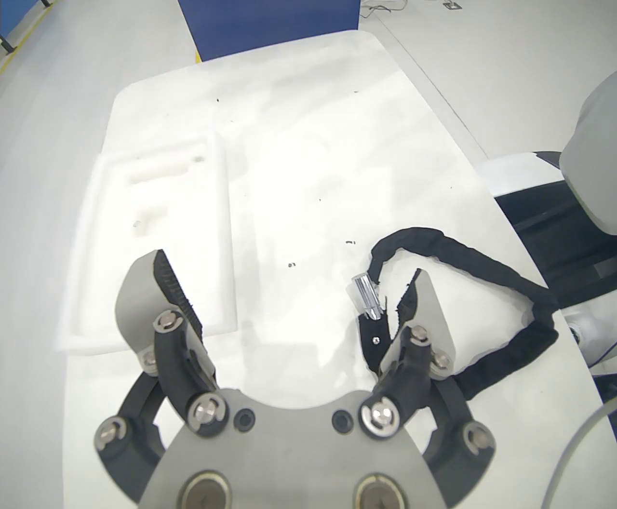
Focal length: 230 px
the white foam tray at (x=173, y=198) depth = 0.318 metres
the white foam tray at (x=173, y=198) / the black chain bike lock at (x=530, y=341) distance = 0.452 metres
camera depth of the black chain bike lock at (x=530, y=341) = 0.215 metres
